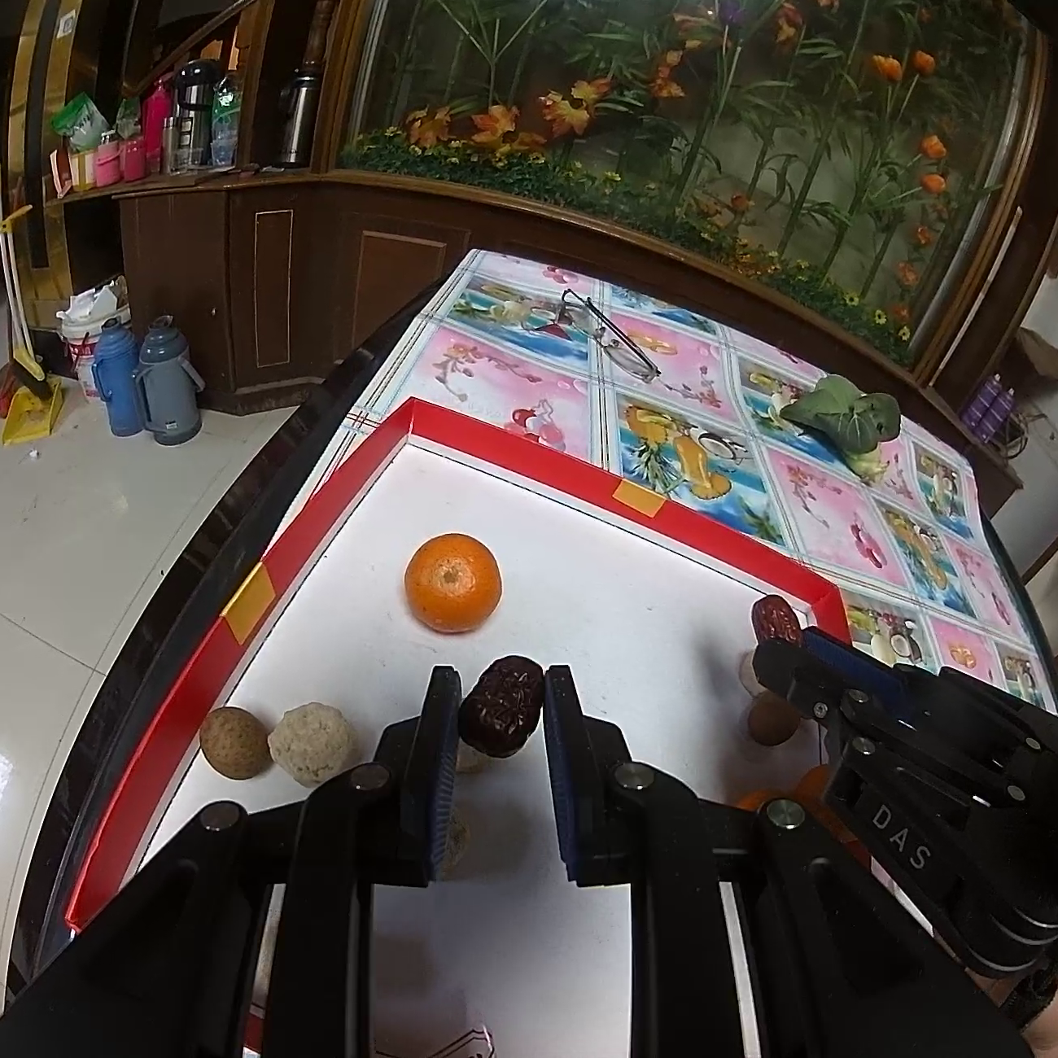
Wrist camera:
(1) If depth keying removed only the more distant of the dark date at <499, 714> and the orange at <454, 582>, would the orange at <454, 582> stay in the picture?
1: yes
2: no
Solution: 2
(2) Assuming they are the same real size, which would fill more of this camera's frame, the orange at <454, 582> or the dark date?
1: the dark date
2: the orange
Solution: 1
